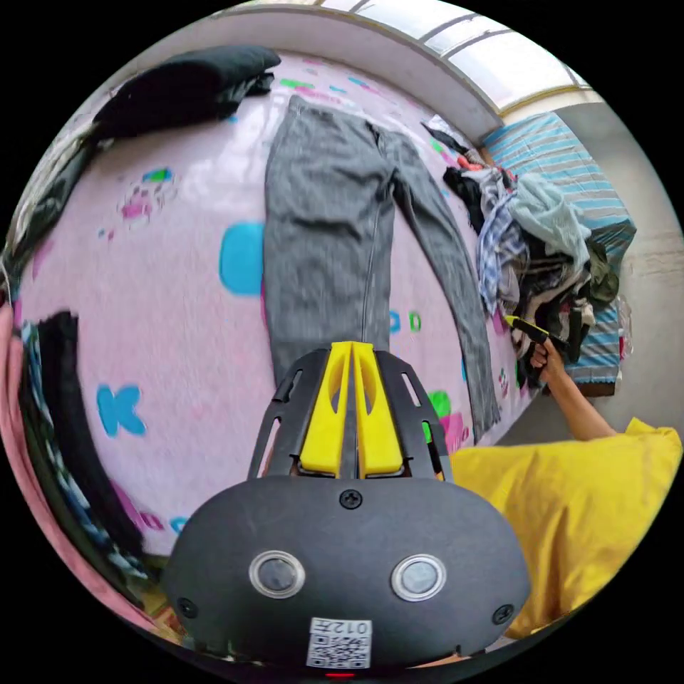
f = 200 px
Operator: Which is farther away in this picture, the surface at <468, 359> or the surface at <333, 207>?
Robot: the surface at <468, 359>
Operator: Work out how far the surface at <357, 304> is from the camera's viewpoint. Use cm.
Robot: roughly 30.7cm
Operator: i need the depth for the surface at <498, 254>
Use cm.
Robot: roughly 50.2cm
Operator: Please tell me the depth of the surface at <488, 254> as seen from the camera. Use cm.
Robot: roughly 50.1cm
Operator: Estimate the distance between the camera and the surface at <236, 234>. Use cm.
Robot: roughly 23.5cm
